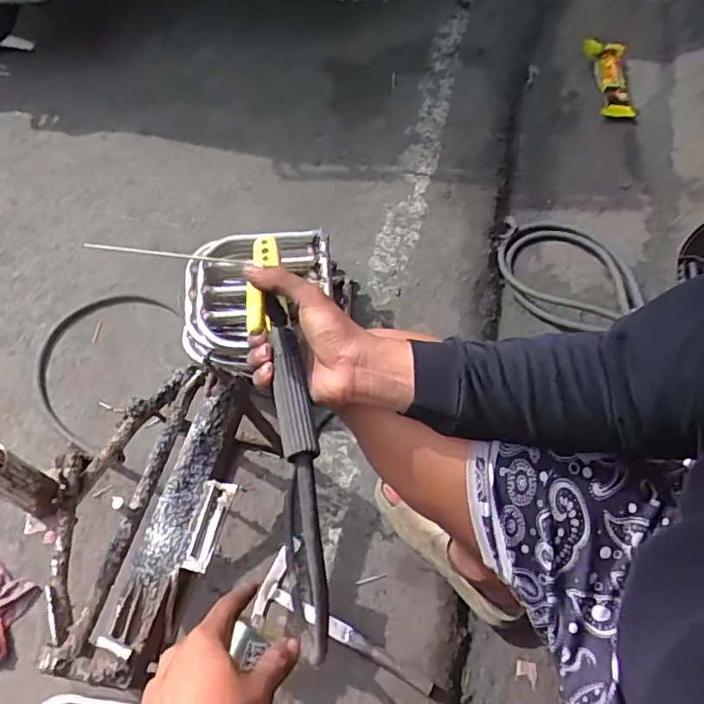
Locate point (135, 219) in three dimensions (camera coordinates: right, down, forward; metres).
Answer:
(-0.510, -0.312, 1.314)

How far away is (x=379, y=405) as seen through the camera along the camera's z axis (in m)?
0.489

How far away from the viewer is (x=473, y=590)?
0.840m

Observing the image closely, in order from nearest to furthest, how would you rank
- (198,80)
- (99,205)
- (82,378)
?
(82,378)
(99,205)
(198,80)

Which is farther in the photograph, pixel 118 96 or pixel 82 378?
pixel 118 96

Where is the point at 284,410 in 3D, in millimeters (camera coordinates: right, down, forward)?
(-58, 50, 479)

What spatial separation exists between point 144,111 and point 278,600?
1400mm

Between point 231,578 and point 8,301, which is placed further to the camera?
point 8,301

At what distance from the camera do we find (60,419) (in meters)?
1.052

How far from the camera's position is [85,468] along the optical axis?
0.770m

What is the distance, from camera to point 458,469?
1.694 feet

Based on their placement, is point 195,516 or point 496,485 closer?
point 496,485

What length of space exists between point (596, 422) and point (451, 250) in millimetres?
795

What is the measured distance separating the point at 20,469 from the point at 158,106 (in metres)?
1.240

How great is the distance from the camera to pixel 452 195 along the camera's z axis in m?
1.299

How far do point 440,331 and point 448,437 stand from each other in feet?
2.156

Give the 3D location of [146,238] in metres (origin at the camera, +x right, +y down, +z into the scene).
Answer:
(-0.476, -0.264, 1.295)

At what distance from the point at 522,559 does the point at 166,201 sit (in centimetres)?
115.8

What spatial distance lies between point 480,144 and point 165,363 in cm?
92.0

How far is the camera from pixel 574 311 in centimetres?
115.3

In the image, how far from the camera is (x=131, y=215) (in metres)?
1.318

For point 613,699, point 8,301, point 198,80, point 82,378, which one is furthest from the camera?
point 198,80

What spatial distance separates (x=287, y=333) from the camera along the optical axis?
517 millimetres
